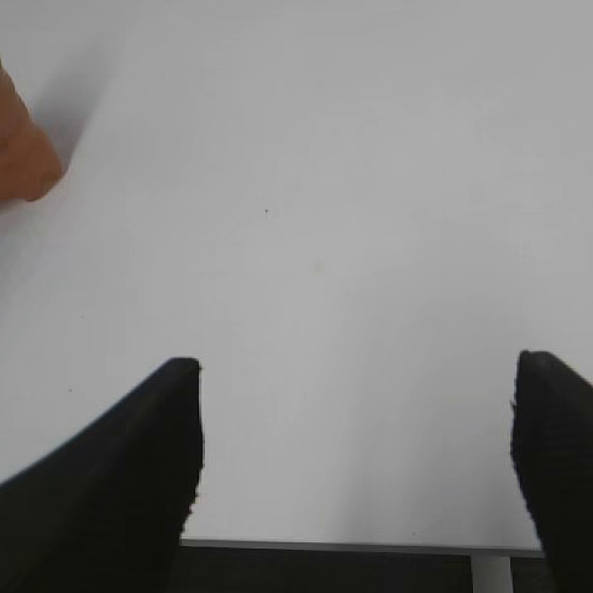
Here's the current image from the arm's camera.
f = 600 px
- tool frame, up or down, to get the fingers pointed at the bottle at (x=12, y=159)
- Down
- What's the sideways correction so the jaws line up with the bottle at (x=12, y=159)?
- Left: 9.6 inches
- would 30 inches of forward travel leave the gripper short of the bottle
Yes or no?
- No
